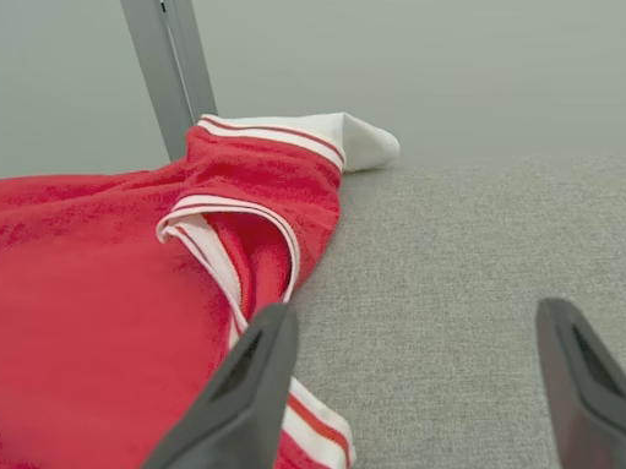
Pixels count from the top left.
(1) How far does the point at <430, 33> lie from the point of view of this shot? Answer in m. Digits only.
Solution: 0.657
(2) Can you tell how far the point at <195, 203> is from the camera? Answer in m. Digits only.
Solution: 0.293
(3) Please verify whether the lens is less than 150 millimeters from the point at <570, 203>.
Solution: no
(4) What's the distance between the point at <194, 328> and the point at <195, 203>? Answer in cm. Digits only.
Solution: 6.0
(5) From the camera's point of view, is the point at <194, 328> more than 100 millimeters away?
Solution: yes
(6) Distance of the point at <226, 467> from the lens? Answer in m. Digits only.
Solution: 0.077
